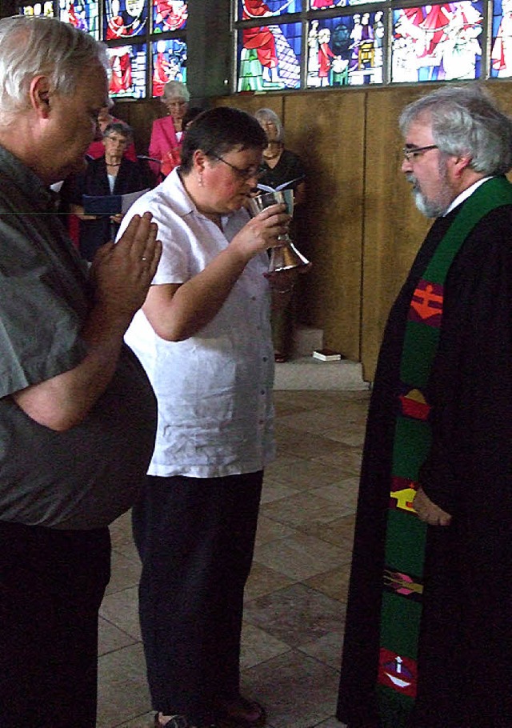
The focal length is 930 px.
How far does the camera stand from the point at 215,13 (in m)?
7.51

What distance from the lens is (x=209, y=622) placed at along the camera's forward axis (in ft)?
7.91

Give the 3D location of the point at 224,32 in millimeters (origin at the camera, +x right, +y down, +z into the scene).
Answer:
(-258, -2705, 7594)

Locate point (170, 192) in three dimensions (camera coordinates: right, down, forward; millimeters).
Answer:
(-212, -426, 2312)

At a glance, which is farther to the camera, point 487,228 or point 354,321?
point 354,321

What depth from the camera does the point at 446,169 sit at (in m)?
2.21

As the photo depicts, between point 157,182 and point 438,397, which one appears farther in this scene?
point 157,182

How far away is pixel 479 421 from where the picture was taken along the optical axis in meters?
2.08

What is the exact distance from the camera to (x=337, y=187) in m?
6.69

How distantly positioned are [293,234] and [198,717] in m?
4.90

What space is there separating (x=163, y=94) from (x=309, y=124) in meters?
1.18

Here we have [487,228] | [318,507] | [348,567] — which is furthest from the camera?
[318,507]

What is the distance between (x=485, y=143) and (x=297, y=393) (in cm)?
441

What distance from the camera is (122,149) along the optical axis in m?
6.31

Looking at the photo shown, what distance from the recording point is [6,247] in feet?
4.63

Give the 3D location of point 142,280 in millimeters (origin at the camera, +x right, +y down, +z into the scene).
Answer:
(-195, -143, 1593)

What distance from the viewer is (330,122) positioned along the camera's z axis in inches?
263

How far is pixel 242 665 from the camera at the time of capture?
2.91 metres

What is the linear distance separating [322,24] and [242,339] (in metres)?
5.23

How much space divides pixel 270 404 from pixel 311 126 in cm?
474

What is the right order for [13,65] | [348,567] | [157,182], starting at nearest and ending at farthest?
[13,65] → [348,567] → [157,182]

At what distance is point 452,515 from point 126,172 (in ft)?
14.9

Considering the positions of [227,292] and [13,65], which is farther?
[227,292]
